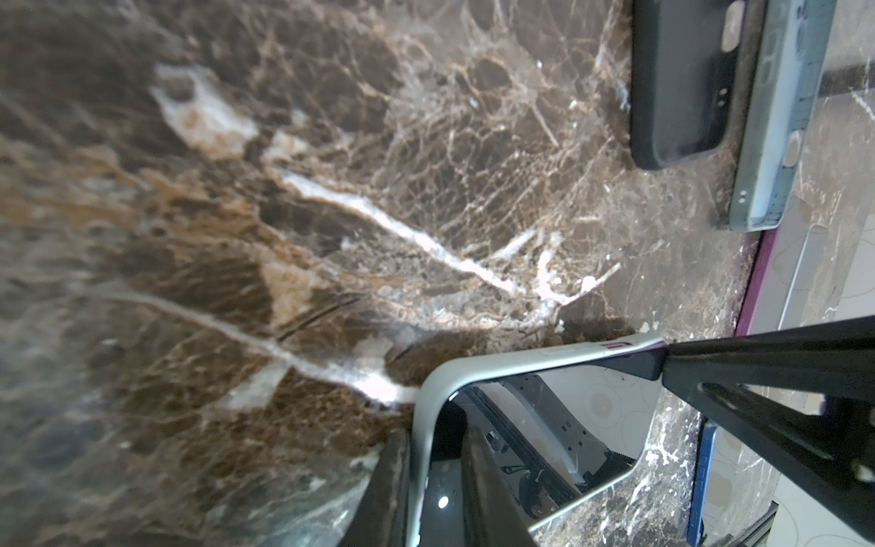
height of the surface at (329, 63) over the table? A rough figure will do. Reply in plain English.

Its height is 0 mm.

